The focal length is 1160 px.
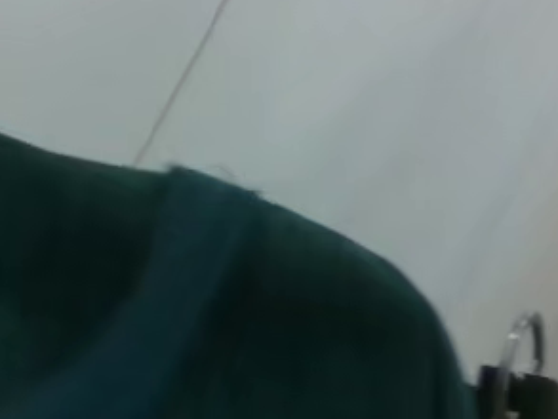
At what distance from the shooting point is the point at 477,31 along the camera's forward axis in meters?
1.094

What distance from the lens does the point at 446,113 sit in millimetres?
1108

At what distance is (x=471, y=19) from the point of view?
107.4 centimetres

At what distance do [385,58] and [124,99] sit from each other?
319 mm

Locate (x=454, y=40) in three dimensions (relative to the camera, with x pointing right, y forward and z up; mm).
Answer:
(152, 1064, 148)

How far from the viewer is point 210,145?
2.640 ft

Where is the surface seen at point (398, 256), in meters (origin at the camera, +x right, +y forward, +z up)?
(0.115, 1.140, -0.046)

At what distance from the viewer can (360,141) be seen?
98.6 cm

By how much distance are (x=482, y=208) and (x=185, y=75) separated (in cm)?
60.3

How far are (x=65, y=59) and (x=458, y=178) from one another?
0.616 m

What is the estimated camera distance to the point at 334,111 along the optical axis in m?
0.930

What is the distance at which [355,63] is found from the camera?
3.050 ft

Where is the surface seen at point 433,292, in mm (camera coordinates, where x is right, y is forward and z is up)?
(161, 1253, -88)

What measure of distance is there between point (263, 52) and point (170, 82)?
10.0 centimetres

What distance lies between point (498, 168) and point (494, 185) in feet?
0.063

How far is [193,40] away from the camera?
0.746 m

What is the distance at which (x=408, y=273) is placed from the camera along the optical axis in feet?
3.869
